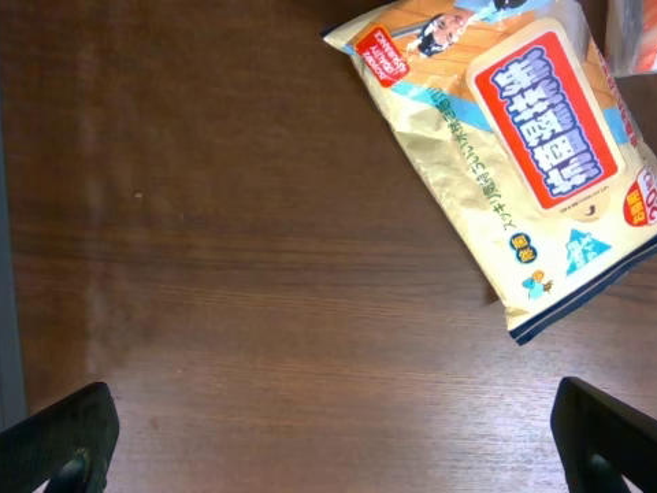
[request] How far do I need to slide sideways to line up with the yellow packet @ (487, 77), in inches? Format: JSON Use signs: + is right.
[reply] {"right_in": 3.1}
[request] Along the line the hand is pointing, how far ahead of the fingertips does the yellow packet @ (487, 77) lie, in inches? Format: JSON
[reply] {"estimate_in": 7.0}
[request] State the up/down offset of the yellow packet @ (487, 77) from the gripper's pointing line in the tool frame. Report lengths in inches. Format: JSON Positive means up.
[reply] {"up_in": 2.0}
